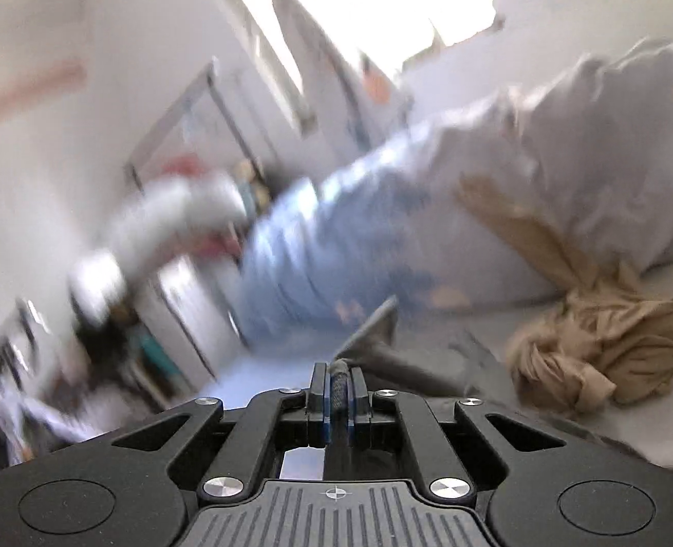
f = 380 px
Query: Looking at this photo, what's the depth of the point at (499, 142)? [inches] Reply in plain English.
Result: The camera sees the point at (499, 142) at a depth of 22.2 in.
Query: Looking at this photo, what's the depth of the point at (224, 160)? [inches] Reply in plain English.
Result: The camera sees the point at (224, 160) at a depth of 67.0 in.
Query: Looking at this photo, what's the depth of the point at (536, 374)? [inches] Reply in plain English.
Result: The camera sees the point at (536, 374) at a depth of 14.5 in.
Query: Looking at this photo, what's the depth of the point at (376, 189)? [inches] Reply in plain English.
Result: The camera sees the point at (376, 189) at a depth of 28.6 in.
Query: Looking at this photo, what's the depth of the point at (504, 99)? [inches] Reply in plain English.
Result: The camera sees the point at (504, 99) at a depth of 23.1 in.
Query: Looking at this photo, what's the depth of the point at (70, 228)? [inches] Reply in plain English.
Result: The camera sees the point at (70, 228) at a depth of 67.2 in.
